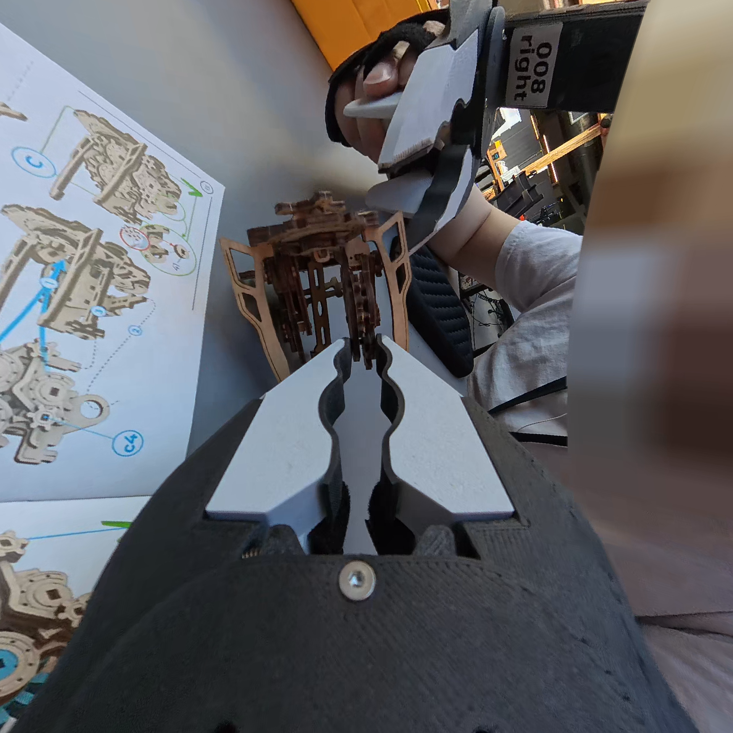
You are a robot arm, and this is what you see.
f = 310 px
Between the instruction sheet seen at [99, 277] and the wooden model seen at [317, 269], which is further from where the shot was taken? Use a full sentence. Of the pair the wooden model seen at [317, 269] and the instruction sheet seen at [99, 277], the one farther out is the wooden model.
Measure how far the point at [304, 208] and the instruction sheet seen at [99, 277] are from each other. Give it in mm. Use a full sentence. Measured in 3D, the distance from the point at [304, 208] to the instruction sheet seen at [99, 277] is 78 millimetres.
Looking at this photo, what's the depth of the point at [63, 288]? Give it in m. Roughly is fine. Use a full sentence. The distance from the camera to the point at [63, 288] is 0.10 metres.
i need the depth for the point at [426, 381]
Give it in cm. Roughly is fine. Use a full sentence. Looking through the camera, the point at [426, 381] is about 10 centimetres away.
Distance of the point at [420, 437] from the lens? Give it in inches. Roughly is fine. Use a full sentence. The point at [420, 437] sits 3 inches from the camera.
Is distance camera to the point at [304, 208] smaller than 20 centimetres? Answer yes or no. yes
